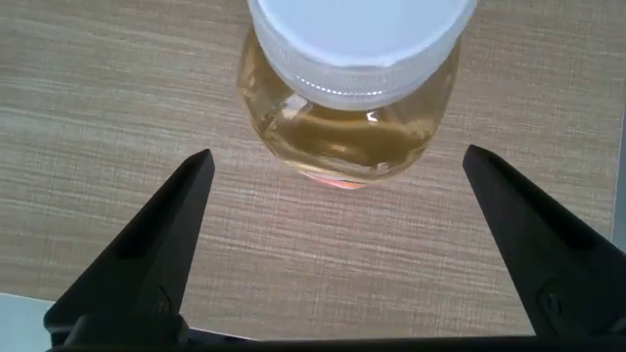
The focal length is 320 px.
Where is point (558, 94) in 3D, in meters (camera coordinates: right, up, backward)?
(0.169, 0.056, -0.218)

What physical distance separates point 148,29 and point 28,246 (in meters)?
0.18

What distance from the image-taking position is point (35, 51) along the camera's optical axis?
0.25m

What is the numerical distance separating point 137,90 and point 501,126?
0.26 m

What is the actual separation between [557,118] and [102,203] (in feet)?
1.07

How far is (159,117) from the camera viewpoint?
0.773ft

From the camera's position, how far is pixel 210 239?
0.734 feet

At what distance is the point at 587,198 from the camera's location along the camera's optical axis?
21.0 centimetres

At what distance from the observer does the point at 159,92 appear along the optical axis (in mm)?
238

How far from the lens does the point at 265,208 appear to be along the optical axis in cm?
22.3

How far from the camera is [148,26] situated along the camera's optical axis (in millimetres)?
244

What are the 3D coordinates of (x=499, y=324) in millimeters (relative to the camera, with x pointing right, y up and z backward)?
(122, -96, -207)

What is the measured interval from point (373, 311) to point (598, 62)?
9.01 inches

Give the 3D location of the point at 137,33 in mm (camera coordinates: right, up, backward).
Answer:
(-133, 109, -244)

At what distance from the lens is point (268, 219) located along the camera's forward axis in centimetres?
22.2

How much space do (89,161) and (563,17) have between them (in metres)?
0.35

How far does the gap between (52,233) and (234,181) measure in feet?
0.46

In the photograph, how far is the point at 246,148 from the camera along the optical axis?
0.749ft
